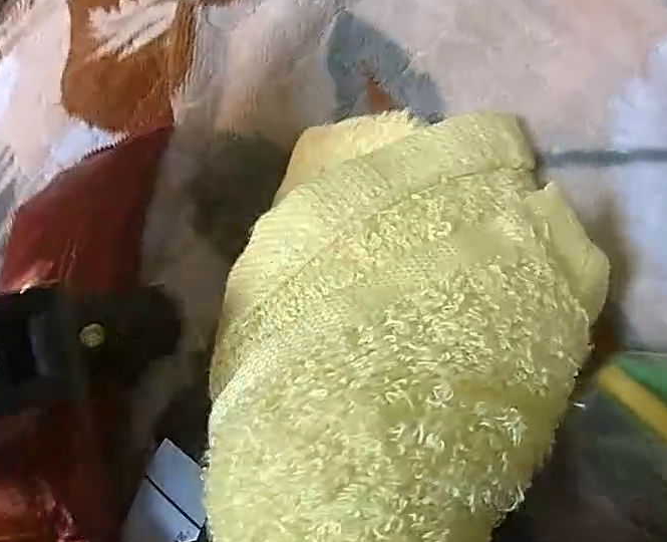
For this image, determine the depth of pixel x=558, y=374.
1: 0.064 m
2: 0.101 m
2: 0.101 m

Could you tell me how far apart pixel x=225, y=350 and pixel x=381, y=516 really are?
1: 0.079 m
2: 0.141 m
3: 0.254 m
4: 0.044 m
4: 0.044 m

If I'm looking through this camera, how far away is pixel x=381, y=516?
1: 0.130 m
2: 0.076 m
2: 0.076 m

